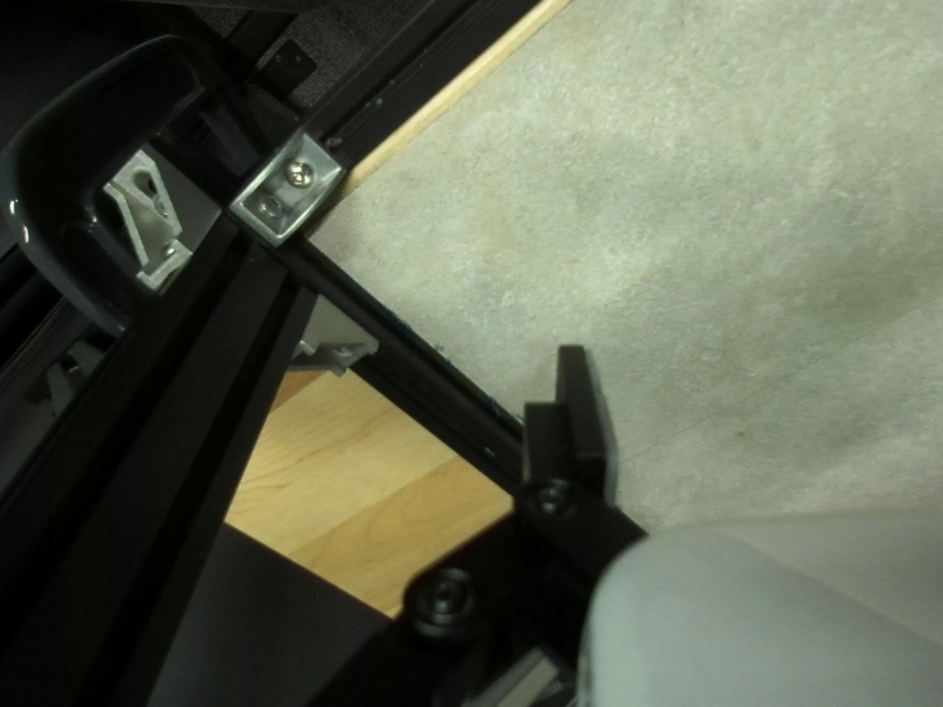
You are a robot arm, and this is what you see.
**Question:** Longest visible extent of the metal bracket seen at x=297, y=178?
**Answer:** That's around 1.3 in.

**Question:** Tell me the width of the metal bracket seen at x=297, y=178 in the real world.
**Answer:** It measures about 0.8 in.

